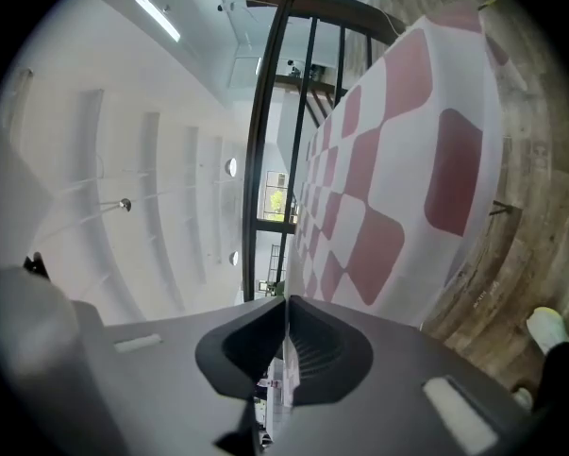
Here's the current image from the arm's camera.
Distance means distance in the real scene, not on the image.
the spot at (363,159) / the spot at (397,184) distance: 8.0 centimetres
the spot at (315,229) to the spot at (341,236) depth separation: 15.7 centimetres
Euclidean distance the spot at (329,198) to the spot at (253,224): 60.7 centimetres
the spot at (322,136) distance from the spot at (315,229): 28.8 centimetres
greater camera distance (the spot at (363,159), the spot at (397,184)): the spot at (363,159)
closer: the spot at (322,136) or the spot at (253,224): the spot at (322,136)
the spot at (329,198) depth: 29.4 centimetres
